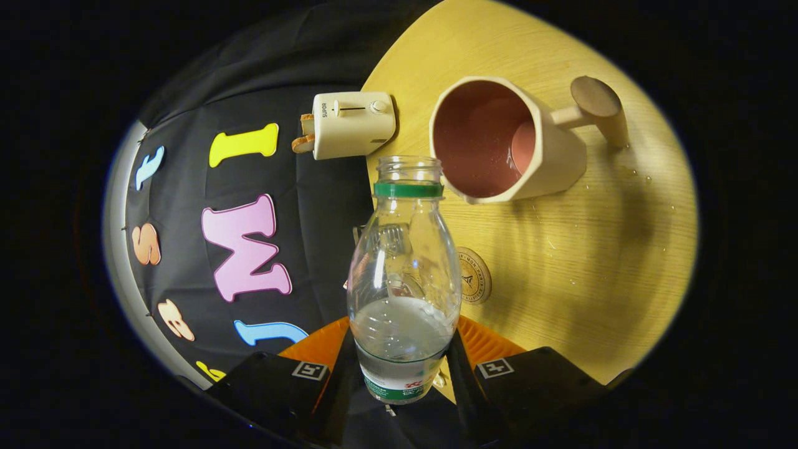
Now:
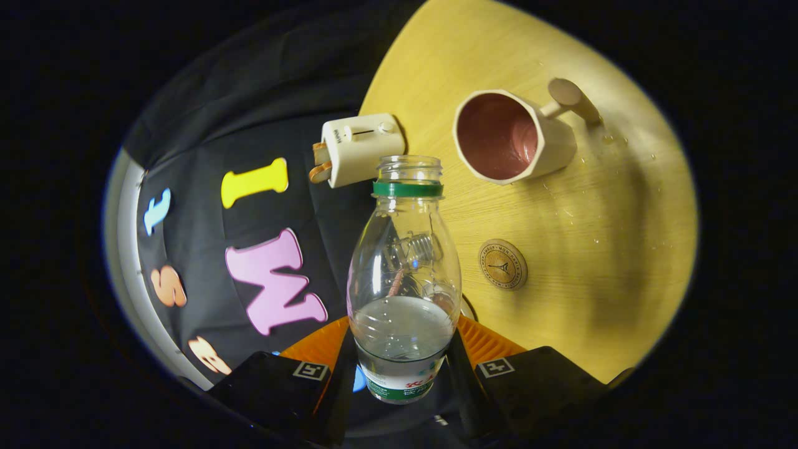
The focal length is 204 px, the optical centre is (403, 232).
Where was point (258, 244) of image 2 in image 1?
[235, 207]
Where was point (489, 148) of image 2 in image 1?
[476, 151]
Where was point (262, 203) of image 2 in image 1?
[246, 166]
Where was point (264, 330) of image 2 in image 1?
[229, 297]
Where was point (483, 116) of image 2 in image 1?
[476, 111]
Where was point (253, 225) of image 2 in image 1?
[234, 187]
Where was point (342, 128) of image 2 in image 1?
[331, 102]
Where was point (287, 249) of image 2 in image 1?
[262, 215]
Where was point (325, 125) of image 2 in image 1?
[316, 97]
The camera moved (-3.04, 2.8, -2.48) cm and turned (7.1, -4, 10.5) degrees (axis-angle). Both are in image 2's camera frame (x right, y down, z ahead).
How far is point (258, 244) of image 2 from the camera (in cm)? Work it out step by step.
Match in image 1: (235, 207)
Lens distortion: too large to triangulate
Depth ≈ 55.7 cm
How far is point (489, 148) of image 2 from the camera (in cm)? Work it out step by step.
Match in image 1: (476, 151)
Lens distortion: too large to triangulate
Depth ≈ 17.0 cm
